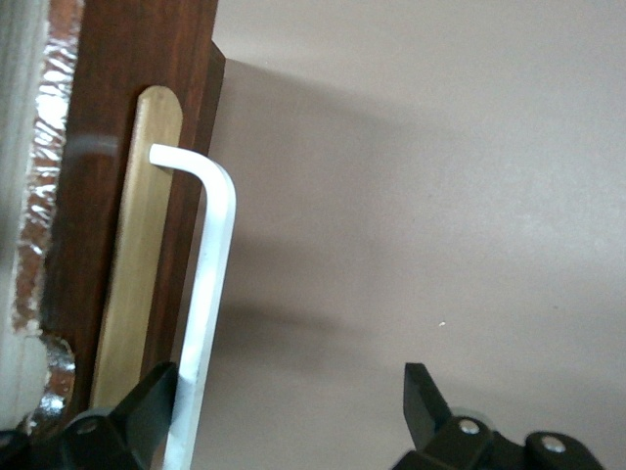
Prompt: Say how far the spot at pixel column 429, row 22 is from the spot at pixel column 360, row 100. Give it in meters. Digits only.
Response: 0.072

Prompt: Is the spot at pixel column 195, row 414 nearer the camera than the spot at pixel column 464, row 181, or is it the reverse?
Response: spot at pixel column 195, row 414

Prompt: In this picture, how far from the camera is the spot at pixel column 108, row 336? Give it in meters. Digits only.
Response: 0.134

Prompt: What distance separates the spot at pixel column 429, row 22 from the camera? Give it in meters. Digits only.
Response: 0.264

